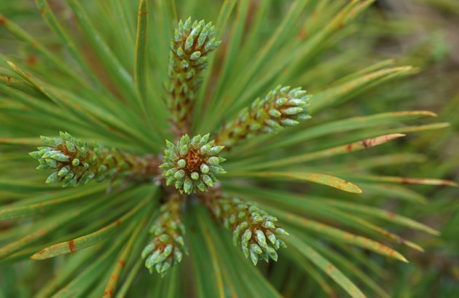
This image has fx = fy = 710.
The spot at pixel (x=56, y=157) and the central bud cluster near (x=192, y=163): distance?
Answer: 2.4 cm
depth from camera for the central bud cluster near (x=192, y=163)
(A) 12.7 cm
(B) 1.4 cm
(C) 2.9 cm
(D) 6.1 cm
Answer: (A) 12.7 cm
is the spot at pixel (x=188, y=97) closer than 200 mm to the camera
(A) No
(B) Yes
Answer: (B) Yes
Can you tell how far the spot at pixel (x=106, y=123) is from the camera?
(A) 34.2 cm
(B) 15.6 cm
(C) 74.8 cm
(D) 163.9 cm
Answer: (B) 15.6 cm
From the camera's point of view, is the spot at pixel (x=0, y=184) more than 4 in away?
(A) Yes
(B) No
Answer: (A) Yes
